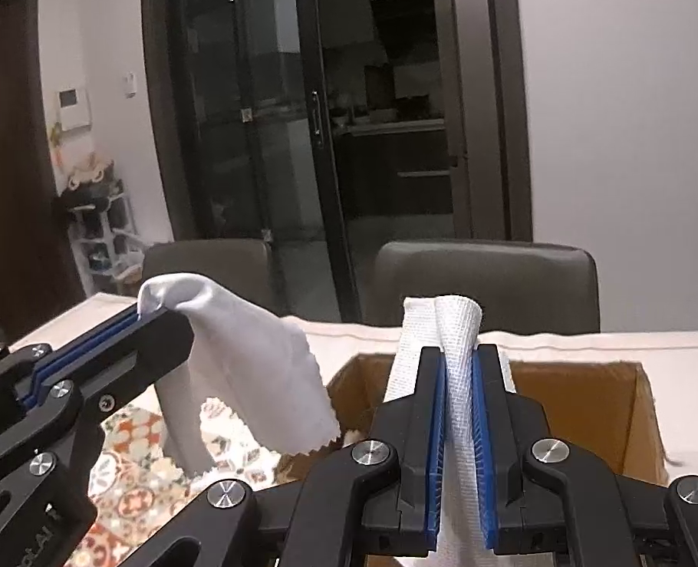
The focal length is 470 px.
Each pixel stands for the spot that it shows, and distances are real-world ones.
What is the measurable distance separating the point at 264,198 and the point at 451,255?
1.330 m

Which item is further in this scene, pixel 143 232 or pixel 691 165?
pixel 143 232

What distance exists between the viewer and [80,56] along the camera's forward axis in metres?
1.941

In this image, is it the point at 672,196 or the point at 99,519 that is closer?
the point at 99,519

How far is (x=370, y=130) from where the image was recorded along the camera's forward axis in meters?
3.412

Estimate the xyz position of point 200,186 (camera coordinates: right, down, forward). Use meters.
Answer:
(-0.686, -0.418, 2.047)

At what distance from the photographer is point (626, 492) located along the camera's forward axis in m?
0.066

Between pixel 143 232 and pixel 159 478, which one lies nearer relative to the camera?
pixel 159 478

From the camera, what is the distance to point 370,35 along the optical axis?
331.2cm

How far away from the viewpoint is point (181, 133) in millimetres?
1960

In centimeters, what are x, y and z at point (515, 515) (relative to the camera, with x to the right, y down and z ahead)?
(2.5, 4.0, 6.9)

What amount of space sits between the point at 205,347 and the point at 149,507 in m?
0.405

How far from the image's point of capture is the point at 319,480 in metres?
0.078

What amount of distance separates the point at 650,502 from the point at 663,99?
1.363 metres

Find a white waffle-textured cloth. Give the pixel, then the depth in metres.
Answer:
(449, 328), 0.133 metres

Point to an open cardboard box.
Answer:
(641,411)

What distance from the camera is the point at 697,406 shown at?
1.332ft

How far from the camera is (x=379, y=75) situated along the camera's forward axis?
11.654 feet

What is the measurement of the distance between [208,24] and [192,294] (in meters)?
1.952
